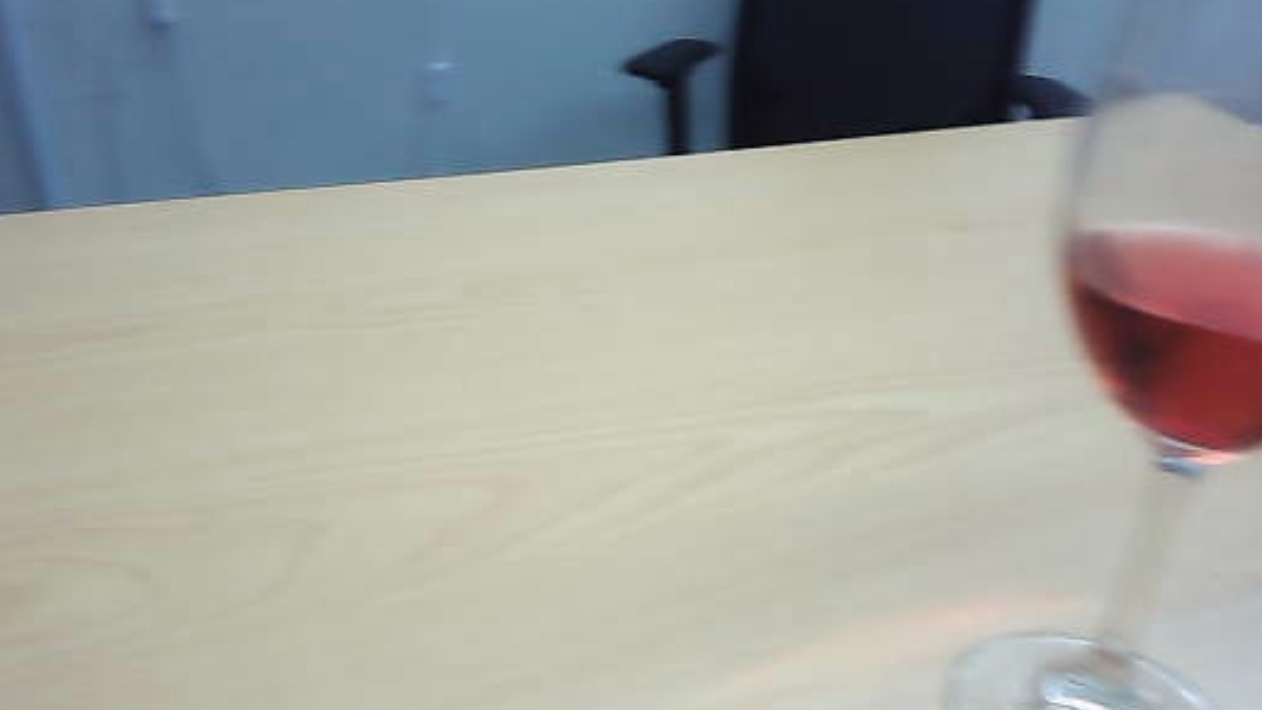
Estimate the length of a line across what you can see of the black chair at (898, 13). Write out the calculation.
Physical span ~ 45.4 cm
Opposite edges: (737, 28), (1028, 1)
Span in pixels = sqrt((1028 - 737)**2 + (28 - 1)**2) = 292 px
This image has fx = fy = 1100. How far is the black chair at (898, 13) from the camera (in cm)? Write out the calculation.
Depth = focal length * physical span / span in pixels = 1100 * 45.4 / 292 = 171.0 cm
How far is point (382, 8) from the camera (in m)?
1.76
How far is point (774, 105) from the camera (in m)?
1.88
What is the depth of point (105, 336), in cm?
50.9
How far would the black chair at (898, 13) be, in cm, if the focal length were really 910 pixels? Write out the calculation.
Depth = focal length * physical span / span in pixels = 910 * 45.4 / 292 = 141.5 cm
